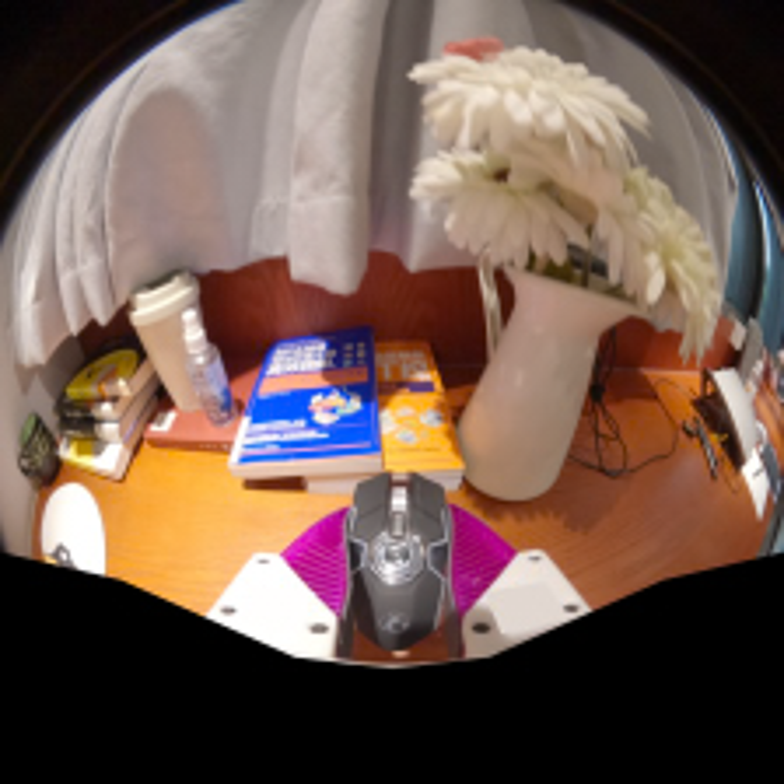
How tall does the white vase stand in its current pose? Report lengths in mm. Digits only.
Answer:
212
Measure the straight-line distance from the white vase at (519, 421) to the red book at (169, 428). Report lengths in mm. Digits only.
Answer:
387
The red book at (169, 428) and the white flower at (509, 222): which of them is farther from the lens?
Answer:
red book
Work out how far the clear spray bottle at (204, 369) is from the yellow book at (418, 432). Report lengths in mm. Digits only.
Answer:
225
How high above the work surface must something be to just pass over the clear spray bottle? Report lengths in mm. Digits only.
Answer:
154
